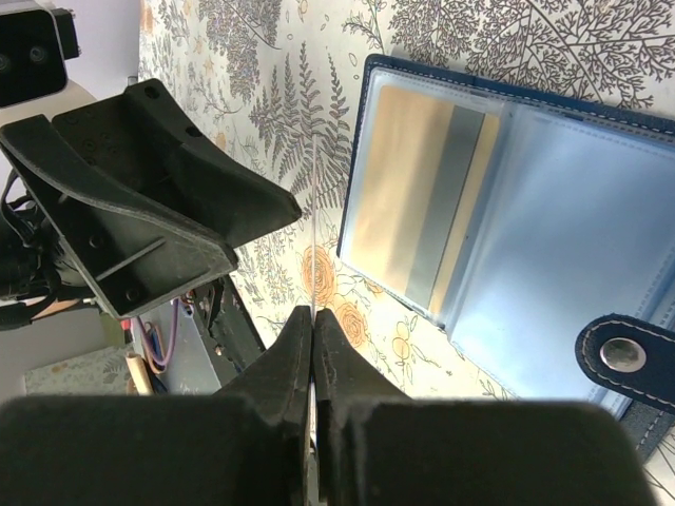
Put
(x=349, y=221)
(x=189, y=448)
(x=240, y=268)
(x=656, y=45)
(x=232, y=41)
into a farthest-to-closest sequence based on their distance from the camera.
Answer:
(x=240, y=268) → (x=232, y=41) → (x=349, y=221) → (x=656, y=45) → (x=189, y=448)

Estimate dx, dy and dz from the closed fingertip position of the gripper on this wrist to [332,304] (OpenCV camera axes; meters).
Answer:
(0.004, 0.012, 0.133)

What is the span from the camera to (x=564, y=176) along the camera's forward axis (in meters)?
0.144

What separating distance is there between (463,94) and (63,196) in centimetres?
17.7

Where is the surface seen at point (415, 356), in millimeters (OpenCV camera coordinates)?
(38, 52, 228)

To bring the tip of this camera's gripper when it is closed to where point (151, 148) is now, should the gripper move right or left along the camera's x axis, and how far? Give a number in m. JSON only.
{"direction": "left", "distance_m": 0.090}

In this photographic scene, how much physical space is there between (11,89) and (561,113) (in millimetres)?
241

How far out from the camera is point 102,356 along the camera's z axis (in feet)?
7.399

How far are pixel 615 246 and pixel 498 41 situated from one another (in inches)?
3.31

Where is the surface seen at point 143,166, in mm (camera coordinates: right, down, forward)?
(-101, -45, 233)

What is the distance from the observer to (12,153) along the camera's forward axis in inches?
7.46

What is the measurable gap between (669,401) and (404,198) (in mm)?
116

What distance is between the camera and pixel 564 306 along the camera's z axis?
149 millimetres

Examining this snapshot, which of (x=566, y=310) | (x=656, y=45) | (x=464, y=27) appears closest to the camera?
(x=656, y=45)

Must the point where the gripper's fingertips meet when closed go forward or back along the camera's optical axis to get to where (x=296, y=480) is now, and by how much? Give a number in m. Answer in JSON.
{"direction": "back", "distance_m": 0.093}

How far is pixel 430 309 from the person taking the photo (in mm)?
200

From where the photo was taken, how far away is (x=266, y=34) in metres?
0.302

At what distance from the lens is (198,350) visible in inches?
20.85

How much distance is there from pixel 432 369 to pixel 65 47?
9.66 inches

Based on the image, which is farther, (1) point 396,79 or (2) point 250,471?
(1) point 396,79

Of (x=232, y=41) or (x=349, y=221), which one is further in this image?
(x=232, y=41)

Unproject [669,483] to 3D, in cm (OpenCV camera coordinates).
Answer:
(10.1, 7.0, 14.1)

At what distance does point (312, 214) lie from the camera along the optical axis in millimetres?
286

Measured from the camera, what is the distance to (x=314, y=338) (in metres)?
0.110

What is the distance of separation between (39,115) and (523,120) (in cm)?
20.4

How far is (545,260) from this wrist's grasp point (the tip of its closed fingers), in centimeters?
7.8
